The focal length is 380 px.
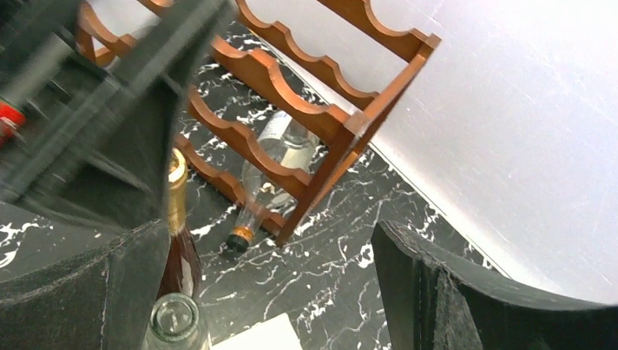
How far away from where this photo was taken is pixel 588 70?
0.48 metres

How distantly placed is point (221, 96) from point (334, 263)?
0.35m

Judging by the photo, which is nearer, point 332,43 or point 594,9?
point 594,9

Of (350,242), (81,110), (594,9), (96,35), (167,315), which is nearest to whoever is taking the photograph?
(81,110)

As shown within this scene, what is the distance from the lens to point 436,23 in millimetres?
576

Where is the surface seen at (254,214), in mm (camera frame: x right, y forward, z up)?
(-75, 512, -55)

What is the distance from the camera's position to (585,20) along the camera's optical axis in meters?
0.46

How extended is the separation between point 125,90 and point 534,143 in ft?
1.92

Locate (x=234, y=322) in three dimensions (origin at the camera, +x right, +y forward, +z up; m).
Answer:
(-0.095, 0.472, -0.189)

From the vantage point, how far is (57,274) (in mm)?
83

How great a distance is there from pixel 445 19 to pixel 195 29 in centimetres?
52.9

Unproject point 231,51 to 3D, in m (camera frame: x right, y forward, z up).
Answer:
(-0.080, 0.385, 0.126)

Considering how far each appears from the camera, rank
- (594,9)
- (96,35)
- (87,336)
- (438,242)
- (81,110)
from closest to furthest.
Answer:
1. (87,336)
2. (81,110)
3. (594,9)
4. (96,35)
5. (438,242)

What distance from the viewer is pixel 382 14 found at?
625mm

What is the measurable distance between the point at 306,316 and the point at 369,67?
439 millimetres

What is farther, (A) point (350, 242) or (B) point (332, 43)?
(B) point (332, 43)

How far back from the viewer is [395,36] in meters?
0.49

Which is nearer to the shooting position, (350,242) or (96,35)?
(96,35)

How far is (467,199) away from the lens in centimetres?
66.8

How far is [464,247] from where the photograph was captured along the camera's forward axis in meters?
0.66

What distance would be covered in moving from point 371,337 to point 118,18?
0.67 m

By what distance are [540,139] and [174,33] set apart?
568mm

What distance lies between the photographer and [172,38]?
0.12 meters
